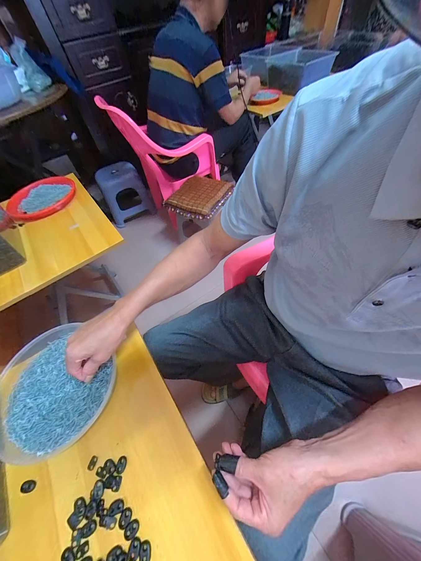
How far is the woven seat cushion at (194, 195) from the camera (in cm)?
107.0
